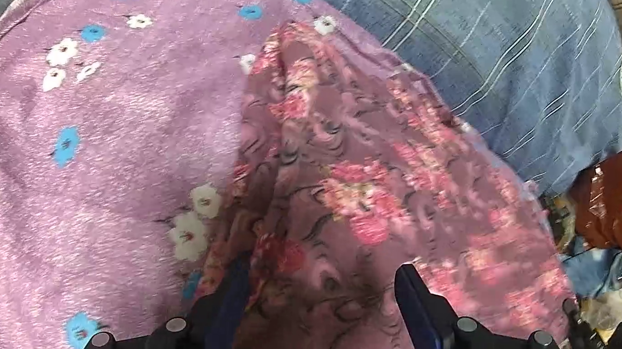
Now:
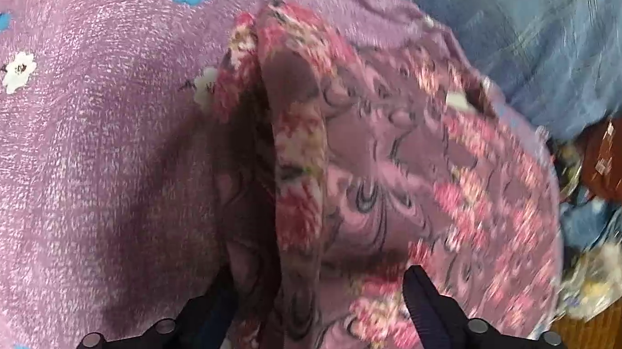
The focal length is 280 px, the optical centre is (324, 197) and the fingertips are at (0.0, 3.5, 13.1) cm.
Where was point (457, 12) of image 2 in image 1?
[430, 62]
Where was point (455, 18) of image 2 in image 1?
[429, 68]
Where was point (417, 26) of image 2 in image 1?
[397, 70]
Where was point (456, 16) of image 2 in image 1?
[430, 66]
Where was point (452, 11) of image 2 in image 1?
[426, 61]
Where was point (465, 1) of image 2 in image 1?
[434, 51]
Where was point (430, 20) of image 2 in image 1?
[407, 67]
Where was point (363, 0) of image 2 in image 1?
[355, 45]
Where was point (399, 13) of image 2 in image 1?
[382, 59]
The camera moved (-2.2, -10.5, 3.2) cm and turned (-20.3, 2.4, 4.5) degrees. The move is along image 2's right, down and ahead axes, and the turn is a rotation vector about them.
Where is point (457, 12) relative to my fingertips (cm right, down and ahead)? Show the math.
Same point in image 1: (430, 62)
Lens distortion: too large to triangulate
Depth ≈ 20.7 cm
Right of the camera ≈ 13.1 cm
Down from the camera ≈ -18.3 cm
From the fingertips = (right, down, depth) - fingertips = (13.1, -18.3, 20.7) - (0.0, 3.5, 13.1) = (13.1, -21.8, 7.6) cm
Between the fingers? no
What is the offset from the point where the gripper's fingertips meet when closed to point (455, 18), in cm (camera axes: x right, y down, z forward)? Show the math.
Same point in image 1: (429, 68)
Lens distortion: too large to triangulate
Depth ≈ 21.4 cm
Right of the camera ≈ 13.1 cm
Down from the camera ≈ -17.9 cm
From the fingertips = (right, down, depth) - fingertips = (13.1, -17.9, 21.4) - (0.0, 3.5, 13.1) = (13.1, -21.4, 8.3) cm
Between the fingers? no
